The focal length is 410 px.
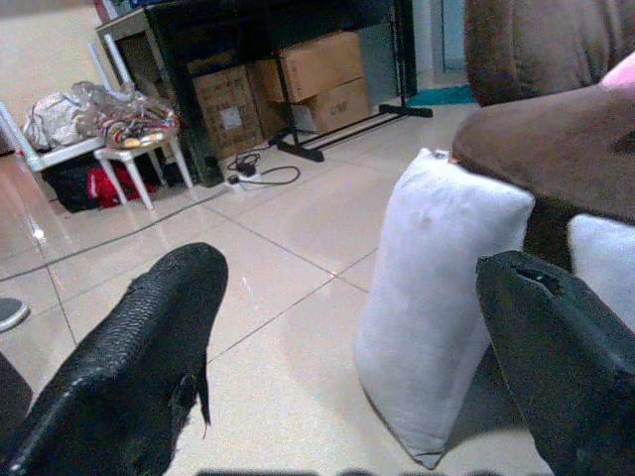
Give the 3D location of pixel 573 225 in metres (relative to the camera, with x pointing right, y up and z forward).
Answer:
(0.248, 0.012, 0.396)

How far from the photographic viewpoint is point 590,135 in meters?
0.450

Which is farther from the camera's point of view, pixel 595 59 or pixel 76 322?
pixel 76 322

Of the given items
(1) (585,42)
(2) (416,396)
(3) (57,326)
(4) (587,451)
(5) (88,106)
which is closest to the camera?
(4) (587,451)

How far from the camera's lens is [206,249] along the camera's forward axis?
0.095 m

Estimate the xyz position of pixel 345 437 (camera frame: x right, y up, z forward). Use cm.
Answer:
(3.7, -31.7, 63.5)

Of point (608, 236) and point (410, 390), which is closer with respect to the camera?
point (608, 236)

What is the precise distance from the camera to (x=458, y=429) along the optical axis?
59.7 centimetres

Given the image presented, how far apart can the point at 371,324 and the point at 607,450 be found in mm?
563

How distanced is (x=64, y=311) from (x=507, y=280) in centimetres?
126.5

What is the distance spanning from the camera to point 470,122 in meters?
0.643

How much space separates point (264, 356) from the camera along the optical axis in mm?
819

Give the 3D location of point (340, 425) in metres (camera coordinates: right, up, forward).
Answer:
(0.030, -0.307, 0.655)

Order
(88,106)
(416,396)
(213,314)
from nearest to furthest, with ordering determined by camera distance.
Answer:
(213,314)
(416,396)
(88,106)

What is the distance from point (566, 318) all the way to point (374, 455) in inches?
24.39

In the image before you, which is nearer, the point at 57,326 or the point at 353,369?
the point at 353,369

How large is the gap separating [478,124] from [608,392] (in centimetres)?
62.5

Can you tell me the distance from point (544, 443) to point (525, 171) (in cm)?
46.5

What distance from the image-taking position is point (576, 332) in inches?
2.61

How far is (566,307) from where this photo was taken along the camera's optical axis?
7.0 centimetres

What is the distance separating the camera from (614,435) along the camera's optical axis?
0.202 ft

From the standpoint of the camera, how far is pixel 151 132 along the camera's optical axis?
60.20 inches

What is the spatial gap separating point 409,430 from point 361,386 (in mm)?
146
